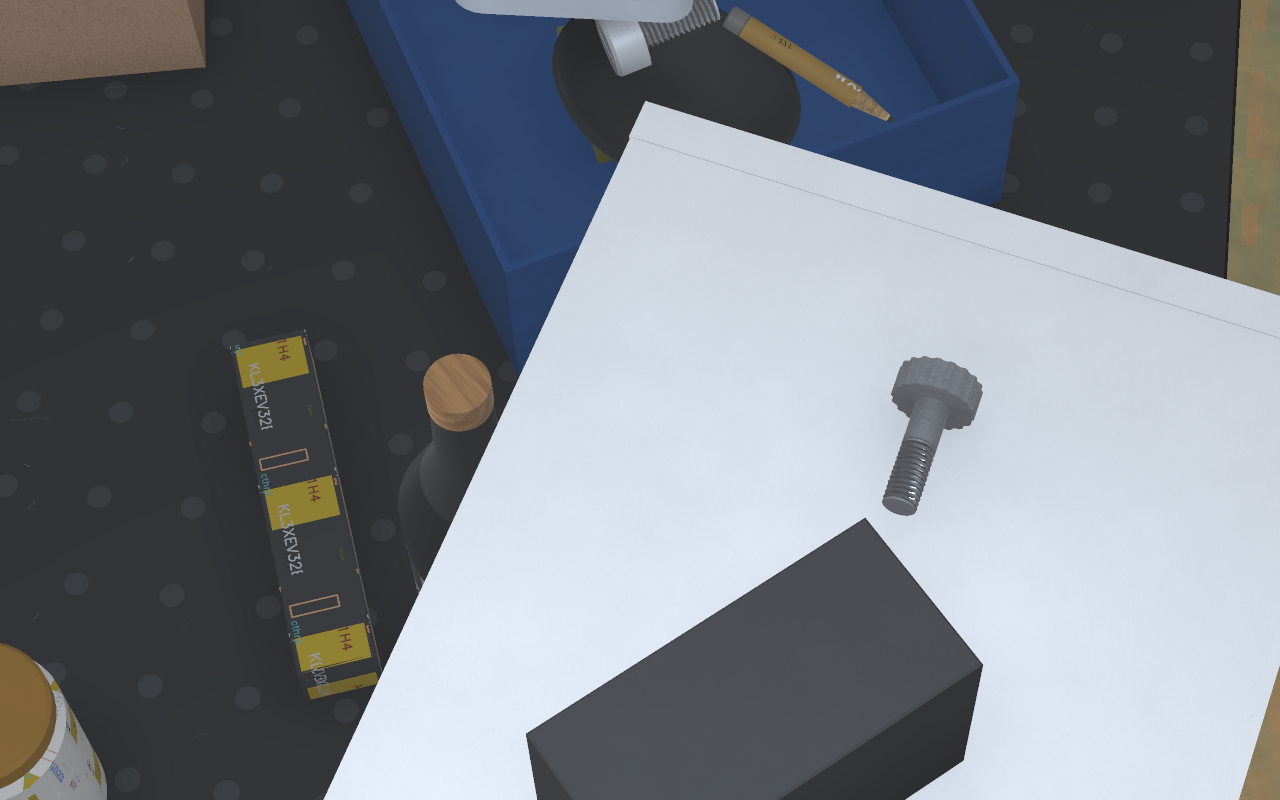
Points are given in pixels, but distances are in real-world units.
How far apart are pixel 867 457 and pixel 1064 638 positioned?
9.0 cm

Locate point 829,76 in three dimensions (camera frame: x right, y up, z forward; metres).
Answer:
(0.108, 0.184, 1.596)

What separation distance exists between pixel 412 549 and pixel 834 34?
50.3 centimetres

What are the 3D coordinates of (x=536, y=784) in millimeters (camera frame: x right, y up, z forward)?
(-31, -116, 844)

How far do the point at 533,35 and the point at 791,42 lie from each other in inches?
6.78

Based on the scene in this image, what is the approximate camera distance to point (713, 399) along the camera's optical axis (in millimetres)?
951

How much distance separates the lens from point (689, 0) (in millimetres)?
1569

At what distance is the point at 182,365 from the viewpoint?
158.5cm

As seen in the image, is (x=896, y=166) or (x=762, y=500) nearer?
(x=762, y=500)

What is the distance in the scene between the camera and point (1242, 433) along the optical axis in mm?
939

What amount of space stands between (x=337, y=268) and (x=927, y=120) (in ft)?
1.157

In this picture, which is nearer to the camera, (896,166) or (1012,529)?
(1012,529)

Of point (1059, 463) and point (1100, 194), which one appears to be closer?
point (1059, 463)

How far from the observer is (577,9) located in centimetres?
156.3

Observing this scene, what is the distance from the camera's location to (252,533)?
1.534 metres

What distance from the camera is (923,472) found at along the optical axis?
91.6 centimetres

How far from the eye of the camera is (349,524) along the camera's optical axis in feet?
5.016
